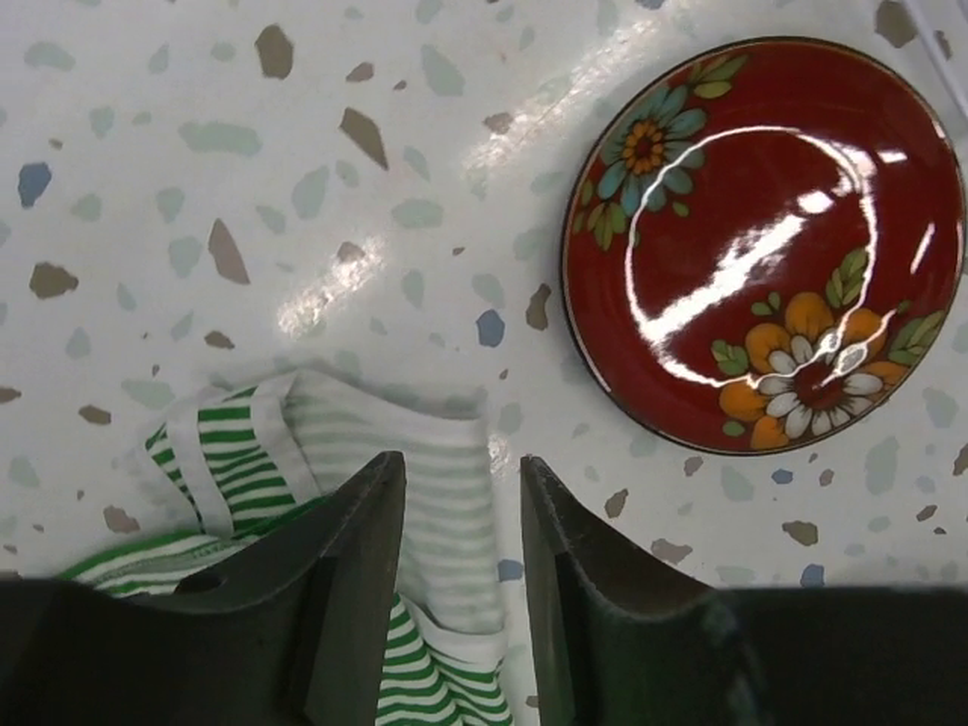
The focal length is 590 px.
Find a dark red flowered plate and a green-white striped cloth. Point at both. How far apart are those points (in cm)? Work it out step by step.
Dark red flowered plate: at (761, 256), depth ≈ 23.9 cm
Green-white striped cloth: at (247, 457), depth ≈ 24.0 cm
Difference across the image ≈ 22.5 cm
Depth difference = 24.0 - 23.9 = 0.1 cm
Distance = sqrt(difference across the image^2 + depth difference^2) = sqrt(22.5^2 + 0.1^2) = 22.5 cm
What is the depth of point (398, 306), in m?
0.247
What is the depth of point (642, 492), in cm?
26.8
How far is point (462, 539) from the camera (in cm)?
25.2
